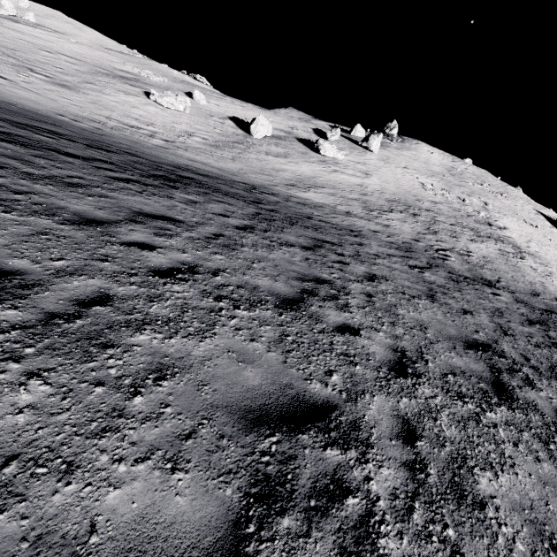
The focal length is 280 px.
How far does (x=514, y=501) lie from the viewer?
9.80 feet

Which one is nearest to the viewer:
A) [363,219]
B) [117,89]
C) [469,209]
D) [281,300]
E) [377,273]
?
[281,300]

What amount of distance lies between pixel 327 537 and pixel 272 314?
9.74ft

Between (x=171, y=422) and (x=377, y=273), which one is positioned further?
(x=377, y=273)

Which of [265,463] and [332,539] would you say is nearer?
[332,539]

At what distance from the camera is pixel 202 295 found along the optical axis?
14.7ft

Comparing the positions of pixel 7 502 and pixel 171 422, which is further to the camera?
pixel 171 422

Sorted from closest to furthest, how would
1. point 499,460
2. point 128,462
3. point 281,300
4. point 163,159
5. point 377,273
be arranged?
point 128,462 → point 499,460 → point 281,300 → point 377,273 → point 163,159

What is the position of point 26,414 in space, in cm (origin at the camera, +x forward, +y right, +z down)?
(216, -191, 103)

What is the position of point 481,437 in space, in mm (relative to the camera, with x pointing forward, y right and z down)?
(3738, 2702, 2112)

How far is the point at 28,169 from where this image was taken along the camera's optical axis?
6.84 metres

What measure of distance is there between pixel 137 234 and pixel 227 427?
4.45 meters

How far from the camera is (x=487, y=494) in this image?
2.95m

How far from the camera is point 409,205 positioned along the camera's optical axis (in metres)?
25.6

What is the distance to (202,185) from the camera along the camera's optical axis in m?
12.3

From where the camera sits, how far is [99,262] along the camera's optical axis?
14.2ft

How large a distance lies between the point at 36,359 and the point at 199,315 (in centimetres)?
180

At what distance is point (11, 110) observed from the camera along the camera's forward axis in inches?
522

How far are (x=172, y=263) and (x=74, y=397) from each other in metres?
2.97

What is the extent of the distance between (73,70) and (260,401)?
3664cm

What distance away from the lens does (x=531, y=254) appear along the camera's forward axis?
25350mm

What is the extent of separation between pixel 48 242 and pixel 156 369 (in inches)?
119

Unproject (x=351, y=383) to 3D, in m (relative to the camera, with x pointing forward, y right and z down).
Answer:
(3.81, 0.99, 1.41)
